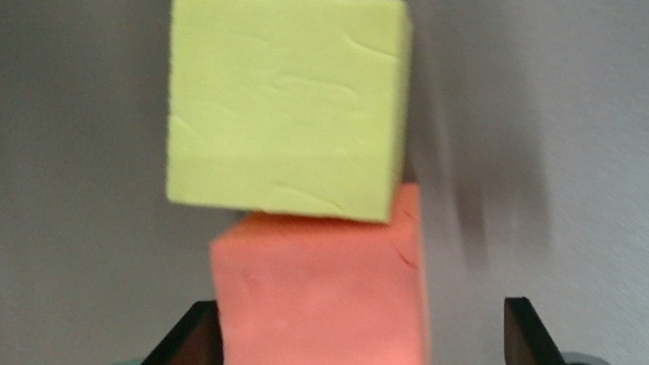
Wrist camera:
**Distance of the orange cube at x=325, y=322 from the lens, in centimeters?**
roughly 13.1 cm

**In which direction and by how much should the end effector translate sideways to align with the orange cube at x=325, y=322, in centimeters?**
left 0.9 cm

